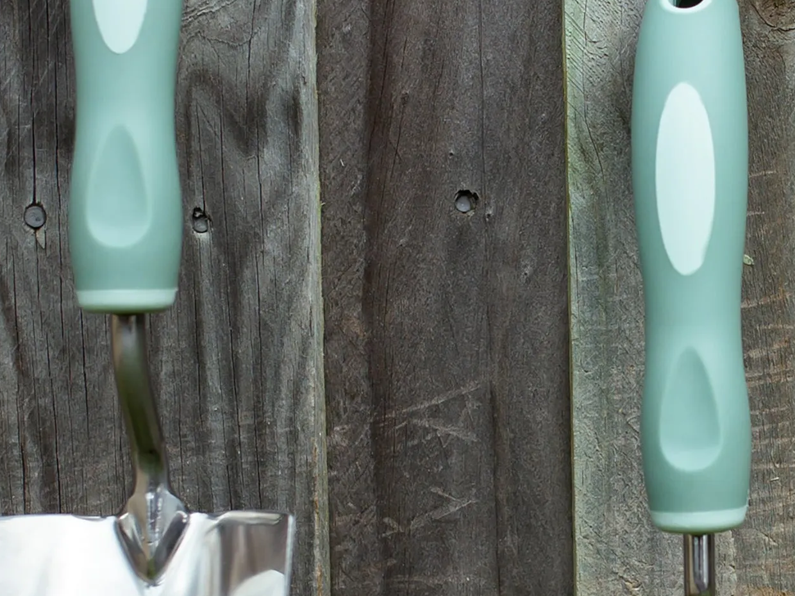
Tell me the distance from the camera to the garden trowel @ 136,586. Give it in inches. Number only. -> 23.8
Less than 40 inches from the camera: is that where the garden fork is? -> Yes.
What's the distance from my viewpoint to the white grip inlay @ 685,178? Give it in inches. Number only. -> 23.0
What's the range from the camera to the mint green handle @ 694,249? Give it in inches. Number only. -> 22.9
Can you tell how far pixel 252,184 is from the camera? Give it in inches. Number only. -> 25.5
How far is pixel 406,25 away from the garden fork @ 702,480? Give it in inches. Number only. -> 6.4
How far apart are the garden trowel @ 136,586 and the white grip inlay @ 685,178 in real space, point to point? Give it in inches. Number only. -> 6.6
